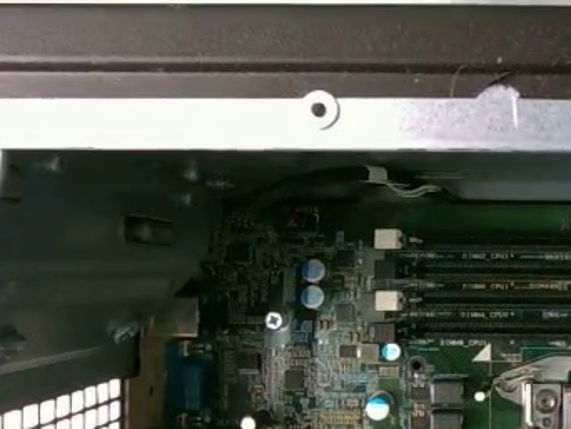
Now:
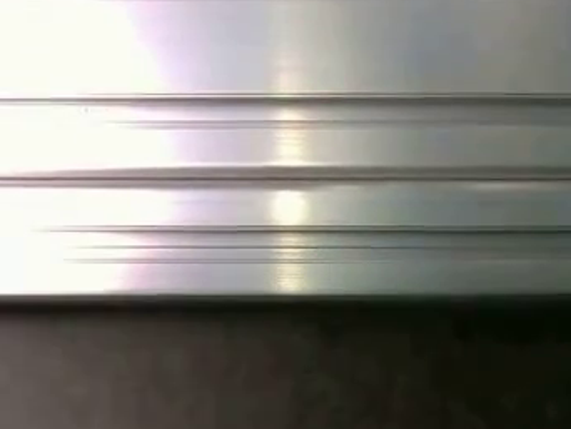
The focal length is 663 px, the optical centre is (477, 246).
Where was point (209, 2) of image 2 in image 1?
out of view
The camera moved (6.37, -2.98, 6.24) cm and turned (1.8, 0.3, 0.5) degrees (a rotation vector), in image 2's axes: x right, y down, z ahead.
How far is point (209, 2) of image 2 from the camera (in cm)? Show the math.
In image 1: out of view, so can't triangulate
Estimated depth ~ 20.3 cm
